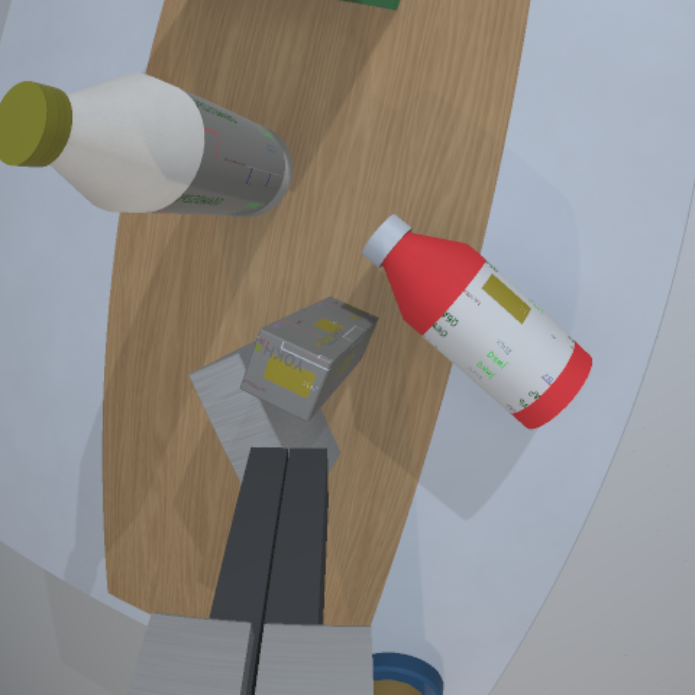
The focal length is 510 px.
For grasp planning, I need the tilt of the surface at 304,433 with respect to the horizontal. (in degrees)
~90 degrees
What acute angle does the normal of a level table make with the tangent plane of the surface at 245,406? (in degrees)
~90 degrees
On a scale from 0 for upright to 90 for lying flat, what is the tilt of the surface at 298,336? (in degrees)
~0 degrees
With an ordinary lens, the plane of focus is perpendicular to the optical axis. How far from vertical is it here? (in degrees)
~72 degrees
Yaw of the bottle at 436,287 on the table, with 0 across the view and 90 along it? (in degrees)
~39 degrees
